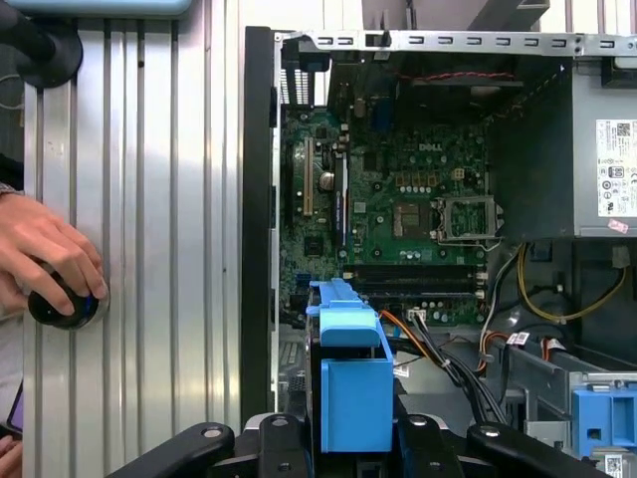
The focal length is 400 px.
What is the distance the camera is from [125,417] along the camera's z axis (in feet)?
1.50

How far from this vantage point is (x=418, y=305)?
0.43m

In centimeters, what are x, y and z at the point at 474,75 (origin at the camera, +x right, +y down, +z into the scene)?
(12.3, -13.1, 30.4)

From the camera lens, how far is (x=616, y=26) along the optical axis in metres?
0.48

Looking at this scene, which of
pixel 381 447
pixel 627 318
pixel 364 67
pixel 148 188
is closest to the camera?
pixel 381 447

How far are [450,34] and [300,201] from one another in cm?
21.9

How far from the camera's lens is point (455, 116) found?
376mm

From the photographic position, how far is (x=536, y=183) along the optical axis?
1.181 ft

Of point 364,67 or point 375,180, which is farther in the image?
point 375,180

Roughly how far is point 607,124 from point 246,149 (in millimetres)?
285

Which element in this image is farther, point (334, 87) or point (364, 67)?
point (334, 87)

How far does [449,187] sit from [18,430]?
73.6 cm

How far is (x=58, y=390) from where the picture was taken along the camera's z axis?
1.491 ft

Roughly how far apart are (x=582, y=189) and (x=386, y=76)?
0.616 ft

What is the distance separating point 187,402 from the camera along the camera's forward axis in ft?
1.50

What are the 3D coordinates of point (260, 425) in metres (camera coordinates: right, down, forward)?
(-0.016, 0.053, 0.114)

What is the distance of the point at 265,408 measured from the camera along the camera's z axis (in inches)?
11.16

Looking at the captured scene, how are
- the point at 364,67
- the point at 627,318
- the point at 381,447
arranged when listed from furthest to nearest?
the point at 627,318 > the point at 364,67 > the point at 381,447

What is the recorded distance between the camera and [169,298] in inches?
18.14

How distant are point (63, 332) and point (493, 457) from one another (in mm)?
494

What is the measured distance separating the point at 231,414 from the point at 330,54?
392 mm

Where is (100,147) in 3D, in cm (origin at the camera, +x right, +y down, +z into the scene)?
(-25.7, -11.4, 46.5)

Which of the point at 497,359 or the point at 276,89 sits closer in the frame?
the point at 276,89
